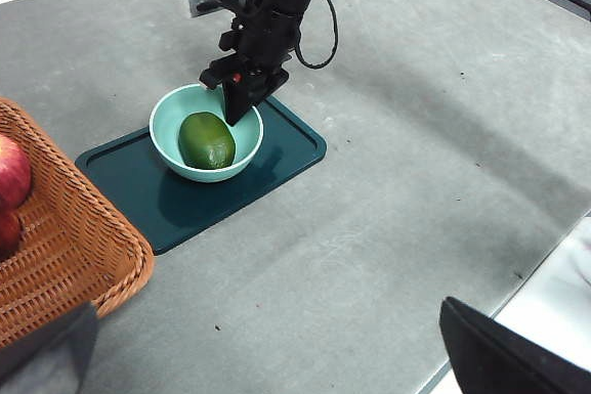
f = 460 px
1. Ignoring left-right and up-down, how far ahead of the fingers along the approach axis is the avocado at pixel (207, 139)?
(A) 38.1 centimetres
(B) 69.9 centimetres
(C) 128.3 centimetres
A
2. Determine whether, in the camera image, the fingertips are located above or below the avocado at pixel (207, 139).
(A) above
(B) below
B
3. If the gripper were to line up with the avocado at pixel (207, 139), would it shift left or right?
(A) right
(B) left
B
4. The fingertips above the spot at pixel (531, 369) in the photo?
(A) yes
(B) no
A
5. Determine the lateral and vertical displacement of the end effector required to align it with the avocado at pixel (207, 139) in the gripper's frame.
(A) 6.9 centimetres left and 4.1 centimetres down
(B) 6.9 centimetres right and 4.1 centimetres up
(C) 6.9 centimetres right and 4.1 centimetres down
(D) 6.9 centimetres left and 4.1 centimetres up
A
